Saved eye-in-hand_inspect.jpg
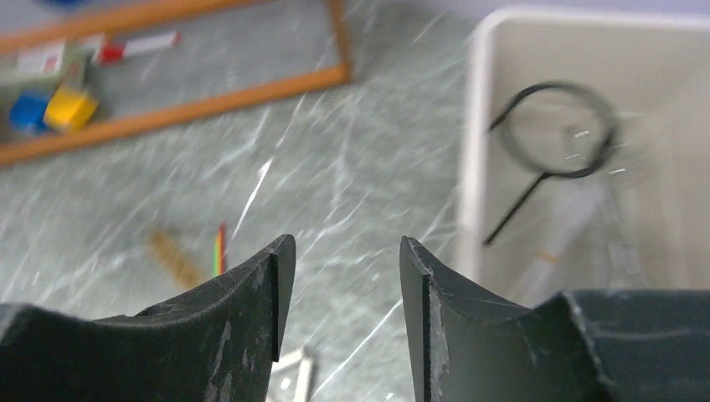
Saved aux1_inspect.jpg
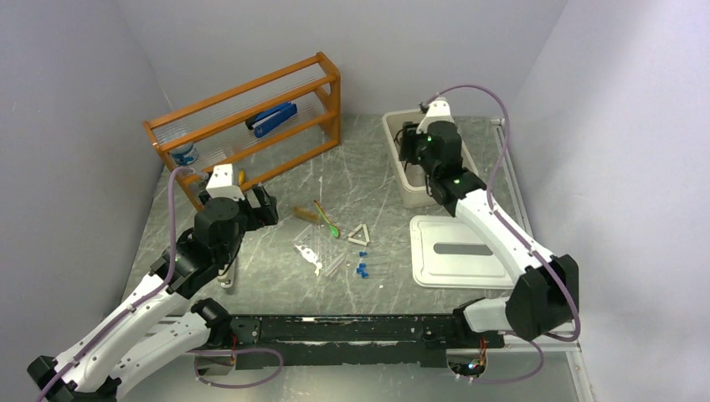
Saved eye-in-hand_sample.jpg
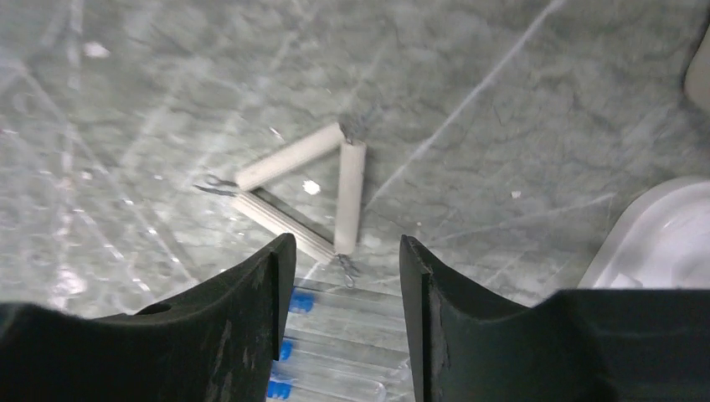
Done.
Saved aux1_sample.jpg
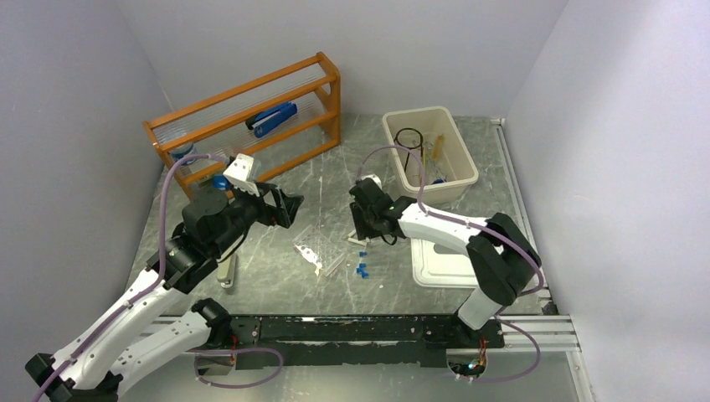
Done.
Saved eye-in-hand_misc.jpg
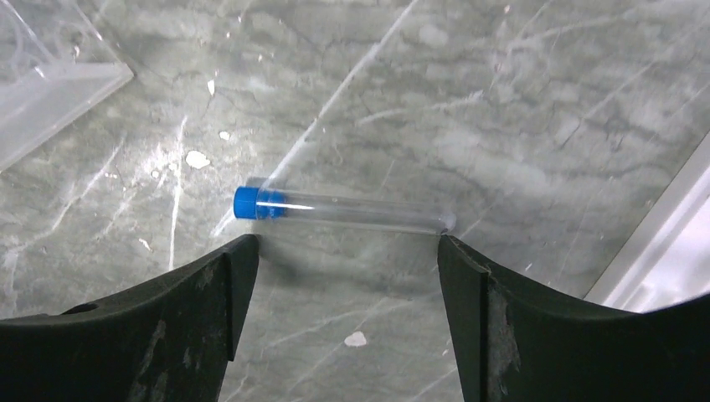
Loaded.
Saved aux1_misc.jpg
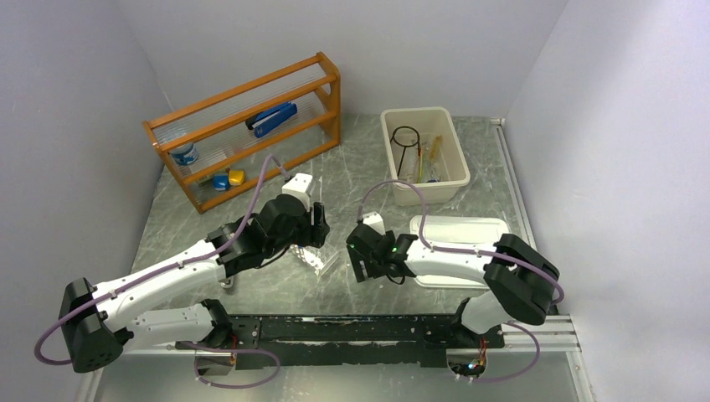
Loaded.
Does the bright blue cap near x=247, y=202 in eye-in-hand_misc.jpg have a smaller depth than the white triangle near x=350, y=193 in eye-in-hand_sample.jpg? Yep
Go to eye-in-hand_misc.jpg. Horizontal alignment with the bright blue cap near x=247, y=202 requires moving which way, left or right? Left
